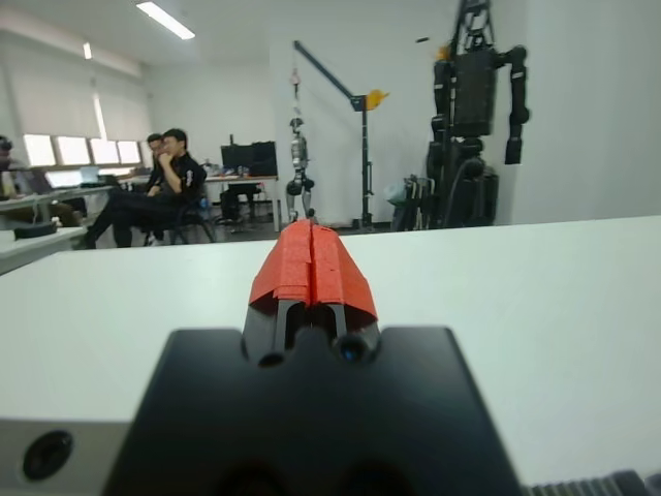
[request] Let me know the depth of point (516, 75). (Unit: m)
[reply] 1.42 m.
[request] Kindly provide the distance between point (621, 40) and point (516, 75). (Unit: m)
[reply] 1.24 m.
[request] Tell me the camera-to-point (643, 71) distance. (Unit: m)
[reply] 1.86 m.
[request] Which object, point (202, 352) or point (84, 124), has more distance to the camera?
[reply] Point (84, 124).
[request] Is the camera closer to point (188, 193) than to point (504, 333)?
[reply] No.
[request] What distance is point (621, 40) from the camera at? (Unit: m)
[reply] 1.86 m.
